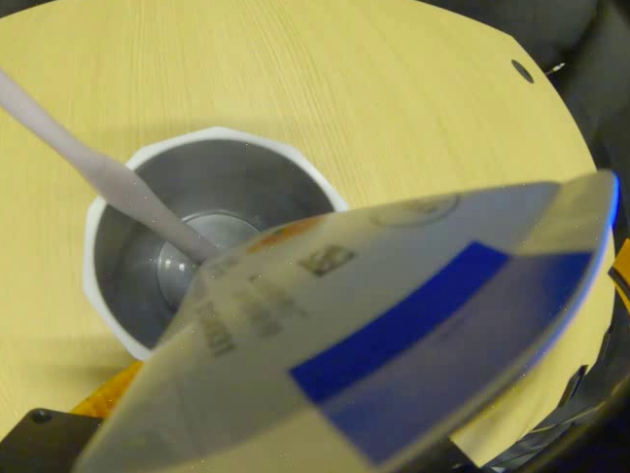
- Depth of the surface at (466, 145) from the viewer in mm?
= 284
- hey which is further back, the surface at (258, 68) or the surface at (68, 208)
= surface at (258, 68)
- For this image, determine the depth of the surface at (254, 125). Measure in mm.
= 211
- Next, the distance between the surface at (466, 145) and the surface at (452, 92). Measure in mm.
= 74
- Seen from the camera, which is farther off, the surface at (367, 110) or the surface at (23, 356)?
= surface at (367, 110)
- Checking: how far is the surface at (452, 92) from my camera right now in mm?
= 295
